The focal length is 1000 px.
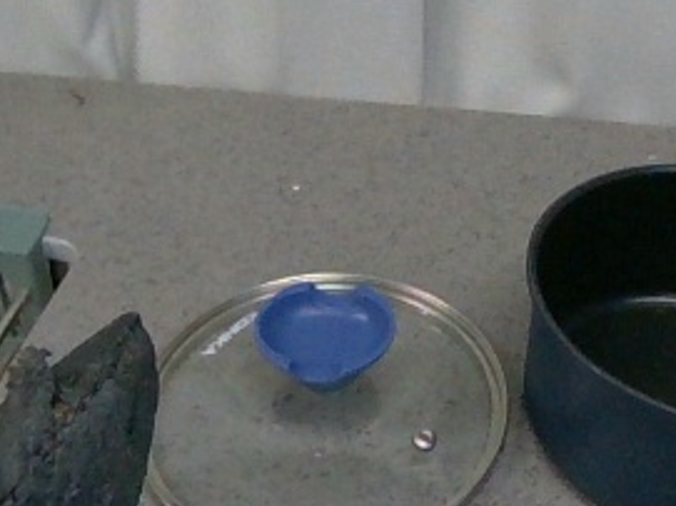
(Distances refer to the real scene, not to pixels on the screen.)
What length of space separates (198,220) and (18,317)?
0.117 m

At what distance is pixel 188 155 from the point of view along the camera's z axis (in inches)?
26.03

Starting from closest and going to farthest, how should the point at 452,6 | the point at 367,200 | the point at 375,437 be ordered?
the point at 375,437 < the point at 367,200 < the point at 452,6

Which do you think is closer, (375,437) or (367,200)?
(375,437)

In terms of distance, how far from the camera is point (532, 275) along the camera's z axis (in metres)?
0.425

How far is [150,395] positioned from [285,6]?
597 millimetres

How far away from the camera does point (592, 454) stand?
16.15 inches

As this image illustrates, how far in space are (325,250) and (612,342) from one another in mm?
174

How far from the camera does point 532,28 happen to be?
65.8 centimetres

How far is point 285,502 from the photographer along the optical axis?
0.442 meters

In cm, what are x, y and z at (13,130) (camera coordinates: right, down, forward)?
(-21.3, -8.3, 68.9)

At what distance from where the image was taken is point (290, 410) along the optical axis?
0.483m

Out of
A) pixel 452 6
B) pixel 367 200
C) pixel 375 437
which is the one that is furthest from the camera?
pixel 452 6

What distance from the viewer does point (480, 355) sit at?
503 millimetres

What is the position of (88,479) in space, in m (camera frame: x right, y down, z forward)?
(-0.021, 0.019, 0.089)

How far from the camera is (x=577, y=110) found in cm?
68.8

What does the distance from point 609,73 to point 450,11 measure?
0.386 feet

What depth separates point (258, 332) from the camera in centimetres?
44.5

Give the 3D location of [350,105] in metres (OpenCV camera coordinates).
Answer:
(0.010, -0.105, 0.705)

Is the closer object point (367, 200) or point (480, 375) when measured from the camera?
point (480, 375)

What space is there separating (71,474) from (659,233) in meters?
0.453

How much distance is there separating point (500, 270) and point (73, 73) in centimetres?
36.7
